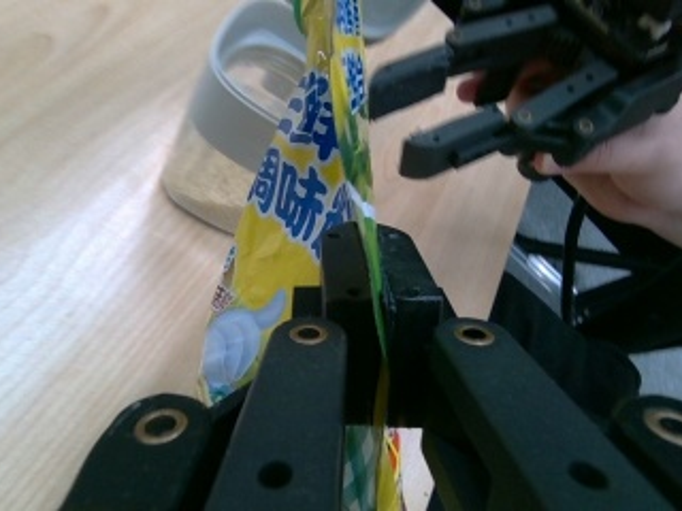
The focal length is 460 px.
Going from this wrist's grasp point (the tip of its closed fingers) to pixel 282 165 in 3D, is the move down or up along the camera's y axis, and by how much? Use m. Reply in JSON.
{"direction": "up", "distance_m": 0.032}

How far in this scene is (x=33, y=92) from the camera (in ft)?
0.810

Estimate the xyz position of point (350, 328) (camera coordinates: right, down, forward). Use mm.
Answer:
(2, 13, 83)

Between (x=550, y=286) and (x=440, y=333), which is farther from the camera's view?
(x=550, y=286)

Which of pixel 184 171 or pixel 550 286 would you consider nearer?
pixel 184 171

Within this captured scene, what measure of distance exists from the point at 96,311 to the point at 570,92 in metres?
0.232

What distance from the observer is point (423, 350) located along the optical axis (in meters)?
0.083

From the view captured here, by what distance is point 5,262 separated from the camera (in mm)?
208

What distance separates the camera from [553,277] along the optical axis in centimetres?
152.9

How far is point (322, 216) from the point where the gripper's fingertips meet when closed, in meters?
0.036

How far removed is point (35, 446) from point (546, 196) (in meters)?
1.702

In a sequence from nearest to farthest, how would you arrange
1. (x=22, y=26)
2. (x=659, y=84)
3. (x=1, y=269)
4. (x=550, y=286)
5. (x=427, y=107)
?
(x=659, y=84) → (x=1, y=269) → (x=22, y=26) → (x=427, y=107) → (x=550, y=286)

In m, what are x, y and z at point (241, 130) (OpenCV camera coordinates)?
(-0.042, -0.053, 0.195)

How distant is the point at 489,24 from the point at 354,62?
144 millimetres

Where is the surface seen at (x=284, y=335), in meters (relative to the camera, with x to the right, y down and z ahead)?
(-0.009, 0.013, 0.073)

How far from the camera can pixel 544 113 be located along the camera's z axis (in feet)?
0.593

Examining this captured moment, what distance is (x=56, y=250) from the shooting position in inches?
8.74

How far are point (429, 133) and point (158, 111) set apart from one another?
188 mm

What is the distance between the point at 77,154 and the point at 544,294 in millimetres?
1471

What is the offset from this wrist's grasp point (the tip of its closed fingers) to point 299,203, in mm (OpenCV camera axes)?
(-17, -19, 38)

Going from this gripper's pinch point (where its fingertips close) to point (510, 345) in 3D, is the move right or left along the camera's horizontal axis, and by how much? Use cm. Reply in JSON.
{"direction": "right", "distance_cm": 2.2}

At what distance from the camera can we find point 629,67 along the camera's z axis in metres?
0.190

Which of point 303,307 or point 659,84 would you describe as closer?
point 303,307

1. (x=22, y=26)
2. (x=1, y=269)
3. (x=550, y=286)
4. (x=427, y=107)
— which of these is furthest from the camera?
(x=550, y=286)

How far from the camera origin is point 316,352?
0.231 feet

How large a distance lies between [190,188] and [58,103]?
95mm

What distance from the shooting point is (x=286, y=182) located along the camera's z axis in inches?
6.01
